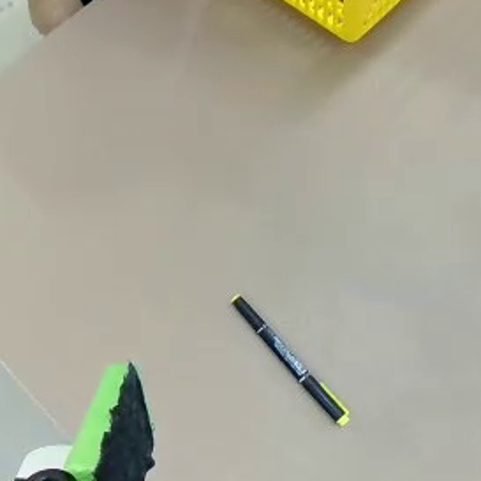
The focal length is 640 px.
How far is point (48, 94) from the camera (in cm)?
60.0
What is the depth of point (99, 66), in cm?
61.5
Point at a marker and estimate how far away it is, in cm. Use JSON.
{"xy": [314, 388], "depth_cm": 47.4}
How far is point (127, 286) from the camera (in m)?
0.515
